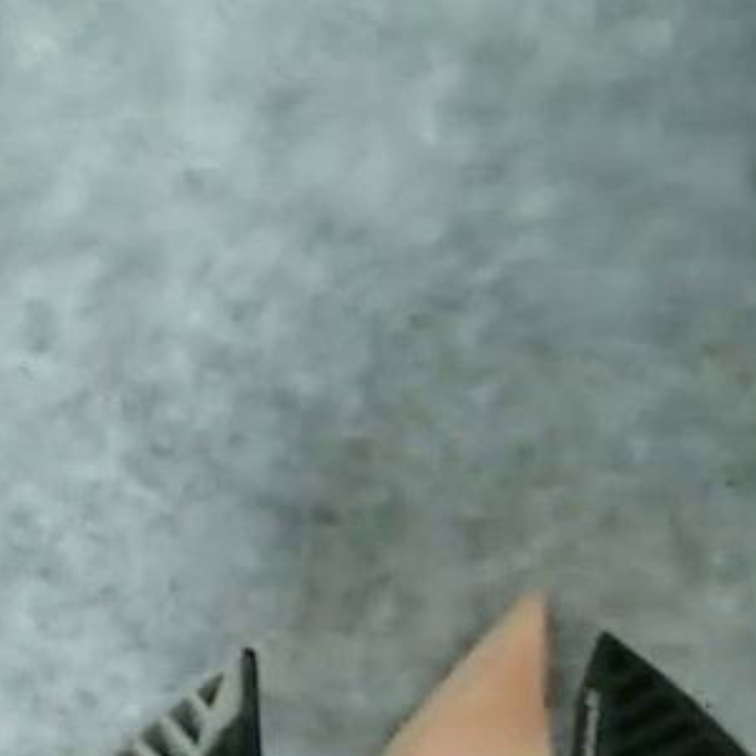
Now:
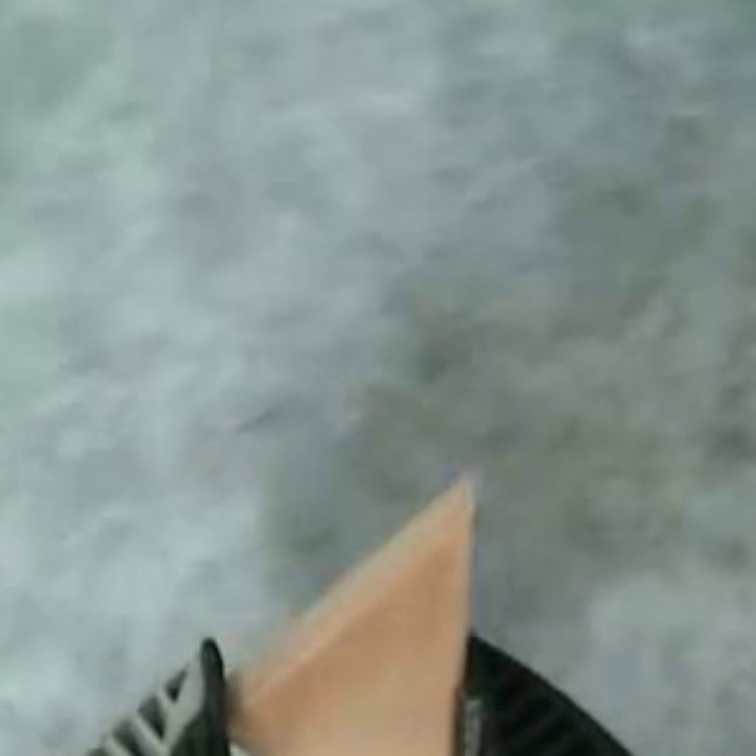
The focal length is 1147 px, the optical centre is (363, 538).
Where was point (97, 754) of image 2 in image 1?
on the gripper
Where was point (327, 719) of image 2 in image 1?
out of view
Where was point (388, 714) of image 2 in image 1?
out of view
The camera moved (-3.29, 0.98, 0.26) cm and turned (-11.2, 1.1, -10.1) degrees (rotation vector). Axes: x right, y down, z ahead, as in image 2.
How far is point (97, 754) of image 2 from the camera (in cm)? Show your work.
Same point in image 1: it moves with the camera, so can't triangulate
Depth ≈ 10.9 cm
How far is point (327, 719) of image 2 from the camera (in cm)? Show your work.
Same point in image 1: out of view, so can't triangulate
Depth ≈ 12.1 cm
